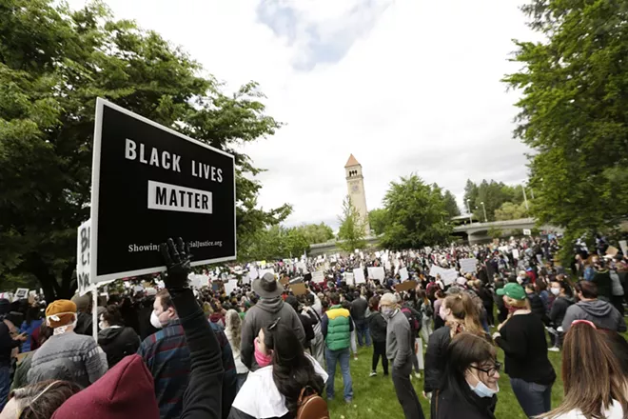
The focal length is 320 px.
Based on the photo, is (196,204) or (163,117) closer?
(196,204)

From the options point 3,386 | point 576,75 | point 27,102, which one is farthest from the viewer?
point 576,75

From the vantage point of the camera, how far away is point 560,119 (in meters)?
12.0

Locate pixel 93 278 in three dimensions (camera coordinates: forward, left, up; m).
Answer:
(1.44, 1.00, -0.31)

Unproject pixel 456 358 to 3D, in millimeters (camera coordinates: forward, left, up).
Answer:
(2398, -1075, -1126)

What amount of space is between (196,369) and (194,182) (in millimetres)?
1224

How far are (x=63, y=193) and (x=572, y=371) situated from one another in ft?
39.2

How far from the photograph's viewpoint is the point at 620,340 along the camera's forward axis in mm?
2053

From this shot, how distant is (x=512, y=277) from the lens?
930cm

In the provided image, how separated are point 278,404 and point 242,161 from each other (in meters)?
10.1

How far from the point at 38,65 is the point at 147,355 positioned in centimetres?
1002

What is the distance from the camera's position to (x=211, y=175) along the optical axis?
7.70ft

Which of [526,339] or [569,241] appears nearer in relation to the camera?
[526,339]

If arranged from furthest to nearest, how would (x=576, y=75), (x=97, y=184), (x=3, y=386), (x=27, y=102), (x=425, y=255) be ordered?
(x=425, y=255) → (x=576, y=75) → (x=27, y=102) → (x=3, y=386) → (x=97, y=184)

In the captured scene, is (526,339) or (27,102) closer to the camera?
(526,339)

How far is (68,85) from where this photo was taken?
9.37 m

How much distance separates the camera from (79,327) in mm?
6293

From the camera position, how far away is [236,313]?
4.86m

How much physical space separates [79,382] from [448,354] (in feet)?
11.5

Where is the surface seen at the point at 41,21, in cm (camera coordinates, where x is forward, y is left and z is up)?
(785, 674, 465)

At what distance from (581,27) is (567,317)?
1158cm

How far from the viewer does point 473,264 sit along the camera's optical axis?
1474cm

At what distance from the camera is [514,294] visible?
3797 mm
